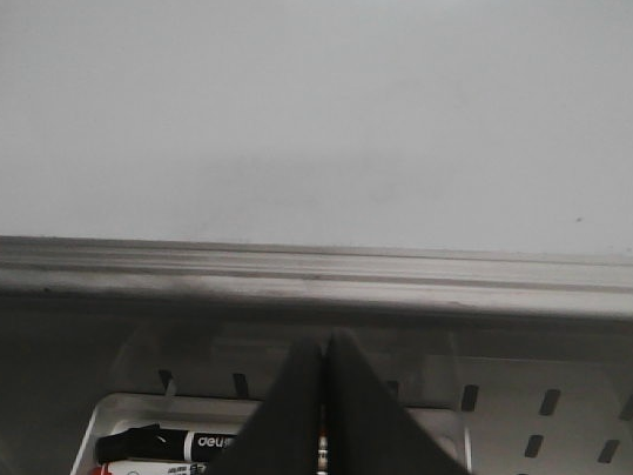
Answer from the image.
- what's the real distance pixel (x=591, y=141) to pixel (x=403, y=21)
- 7.9cm
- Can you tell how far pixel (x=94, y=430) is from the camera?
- 30.9cm
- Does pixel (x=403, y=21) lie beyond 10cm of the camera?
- Yep
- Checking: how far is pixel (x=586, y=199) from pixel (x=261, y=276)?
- 11.8cm
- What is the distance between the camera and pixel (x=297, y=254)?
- 20.8cm
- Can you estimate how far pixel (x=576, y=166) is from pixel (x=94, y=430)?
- 26.5cm
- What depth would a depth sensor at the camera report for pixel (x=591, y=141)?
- 20.0cm
